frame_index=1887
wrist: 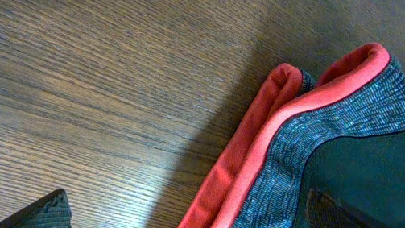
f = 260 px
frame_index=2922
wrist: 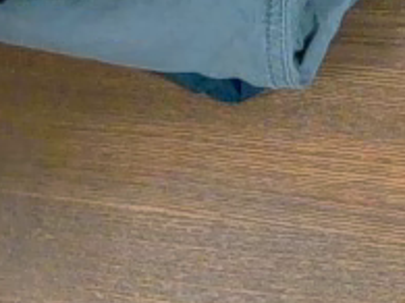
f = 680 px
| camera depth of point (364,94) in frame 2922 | 35.4 centimetres. |
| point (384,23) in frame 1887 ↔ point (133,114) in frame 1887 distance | 18.5 centimetres. |
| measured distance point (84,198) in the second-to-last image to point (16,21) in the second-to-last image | 9.2 centimetres. |
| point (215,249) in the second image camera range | 35.1 centimetres. |
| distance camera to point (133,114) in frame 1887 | 13.8 centimetres. |
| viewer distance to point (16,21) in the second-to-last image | 11.1 centimetres. |
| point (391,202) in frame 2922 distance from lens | 32.7 centimetres. |
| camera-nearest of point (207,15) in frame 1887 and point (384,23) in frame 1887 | Point (207,15) in frame 1887. |
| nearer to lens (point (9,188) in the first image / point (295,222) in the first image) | Point (9,188) in the first image. |
